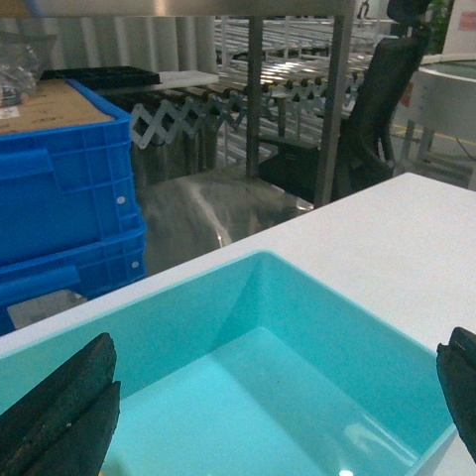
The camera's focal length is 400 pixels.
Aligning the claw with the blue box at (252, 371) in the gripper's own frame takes 0.003 m to the left and 0.245 m down.
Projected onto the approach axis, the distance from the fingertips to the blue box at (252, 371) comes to 0.213 m.
